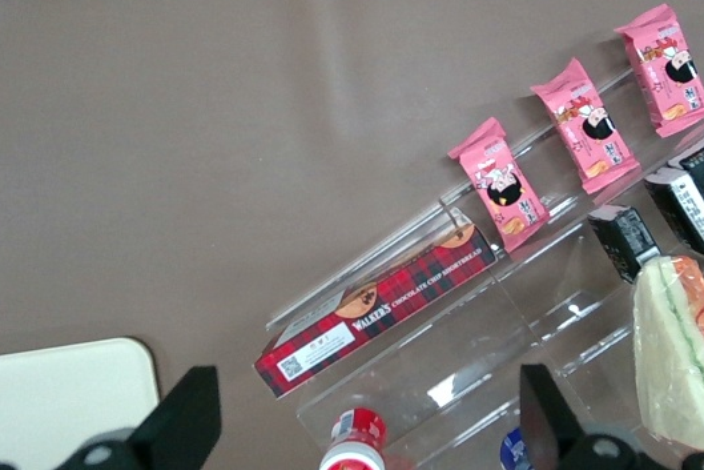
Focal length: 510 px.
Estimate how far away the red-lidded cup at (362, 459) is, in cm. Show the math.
Physical size ~ 4.9 cm
Opposite edges: (323, 459), (384, 460)
Size in pixels = sqrt((384 - 323)**2 + (460 - 459)**2) = 61 px
Distance from the camera = focal length * physical size / size in pixels = 510 * 4.9 / 61 = 41.0 cm
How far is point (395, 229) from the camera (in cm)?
57.1
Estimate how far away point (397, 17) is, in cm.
56.6
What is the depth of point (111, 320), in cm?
57.7
